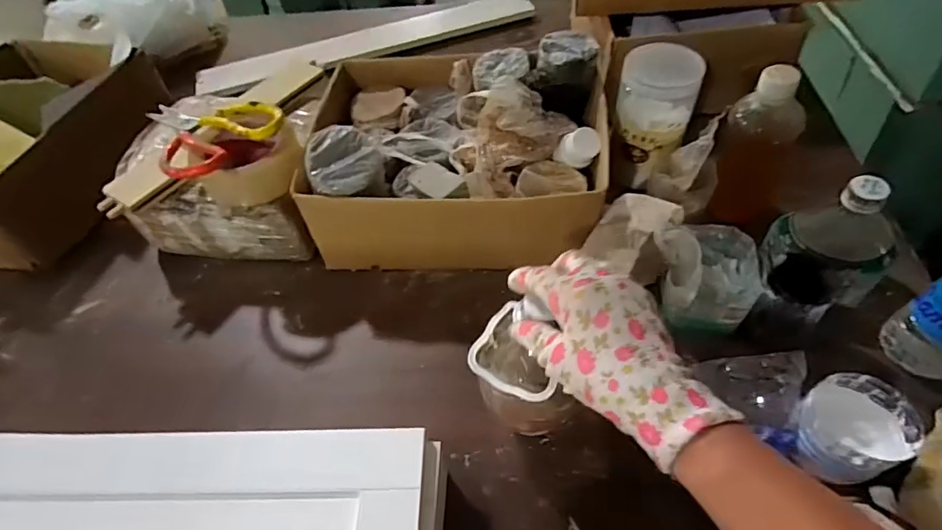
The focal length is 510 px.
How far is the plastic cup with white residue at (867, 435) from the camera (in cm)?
40.8
